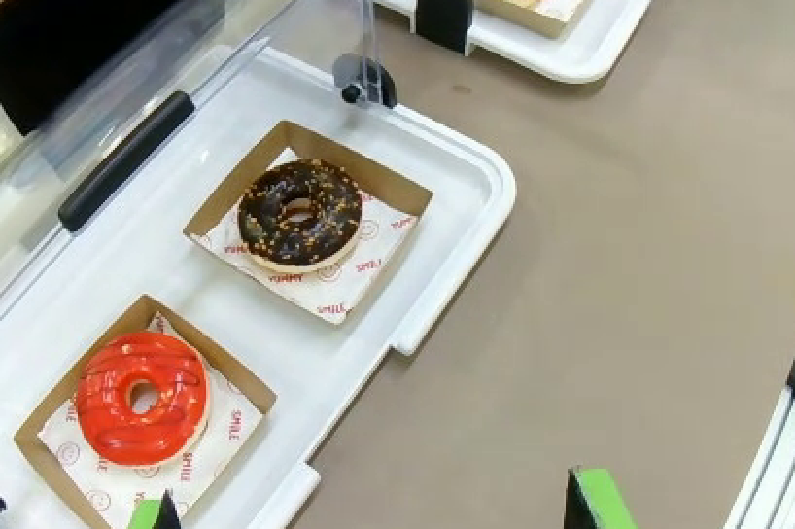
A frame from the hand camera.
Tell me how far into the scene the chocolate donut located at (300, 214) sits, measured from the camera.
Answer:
Its depth is about 20.4 in.
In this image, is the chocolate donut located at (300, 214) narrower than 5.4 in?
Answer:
Yes.
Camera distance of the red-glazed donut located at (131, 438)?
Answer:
That's 17.2 in.
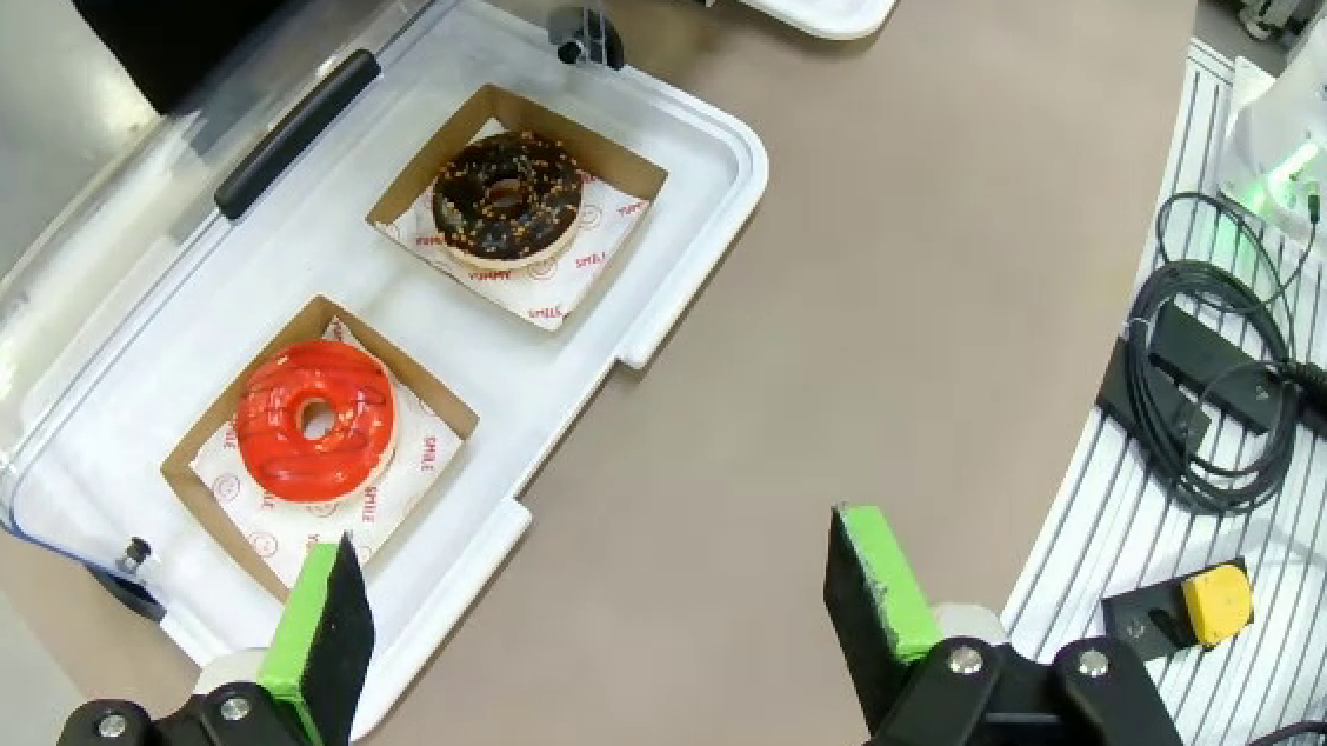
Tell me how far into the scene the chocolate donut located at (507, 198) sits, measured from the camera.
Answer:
Its depth is about 20.4 in.
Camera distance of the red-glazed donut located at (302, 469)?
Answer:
That's 17.2 in.
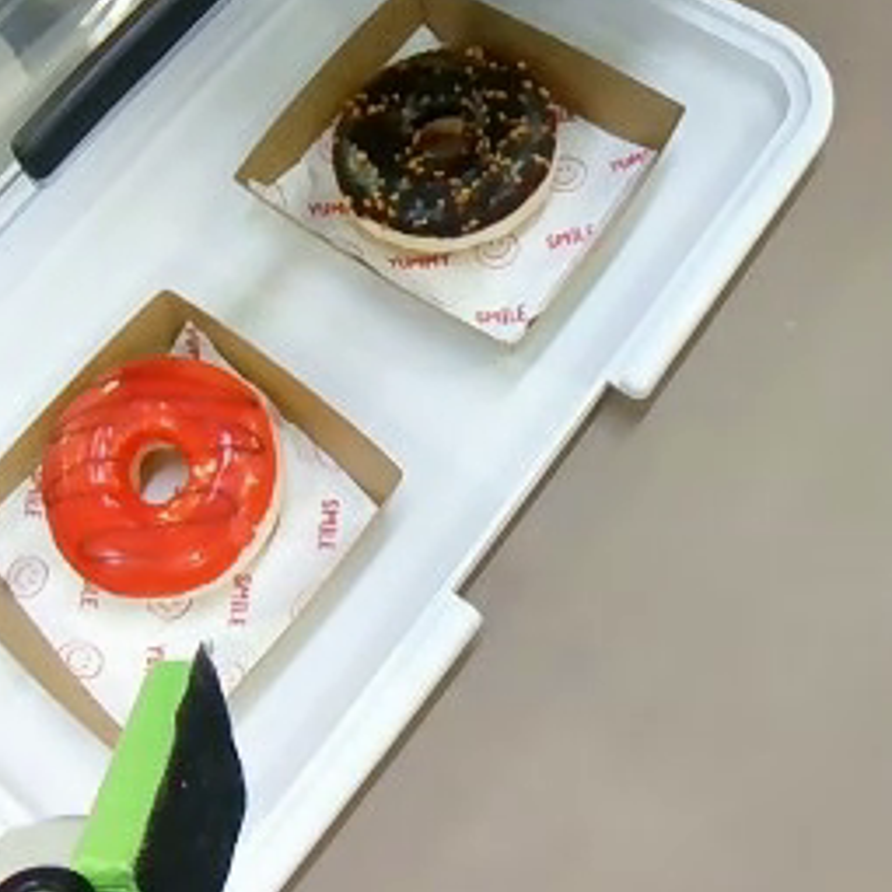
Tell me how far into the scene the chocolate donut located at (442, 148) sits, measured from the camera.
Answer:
Its depth is about 20.3 in.
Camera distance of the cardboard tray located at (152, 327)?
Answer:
That's 19.1 in.
